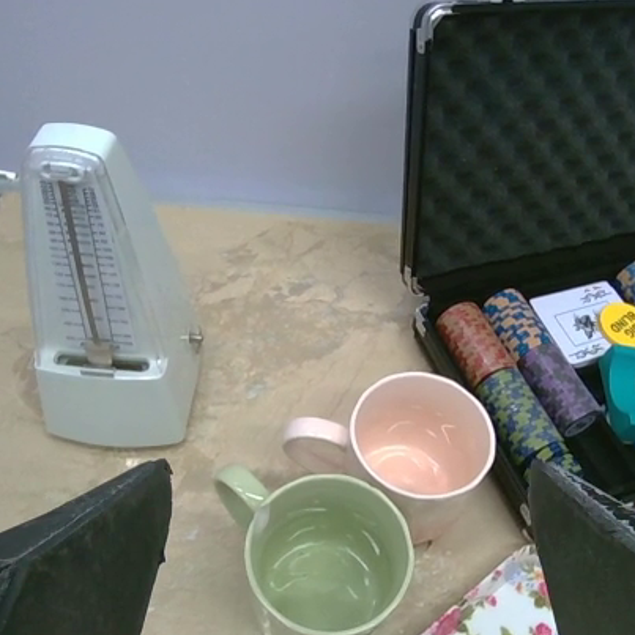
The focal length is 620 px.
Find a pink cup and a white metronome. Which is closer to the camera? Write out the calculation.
Pink cup: pixel (419, 435), depth ≈ 43.0 cm
White metronome: pixel (114, 320), depth ≈ 36.4 cm
Depths: 36.4 < 43.0
Answer: white metronome
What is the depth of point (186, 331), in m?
0.431
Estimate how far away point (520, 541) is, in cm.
42.8
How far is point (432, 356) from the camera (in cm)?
48.7
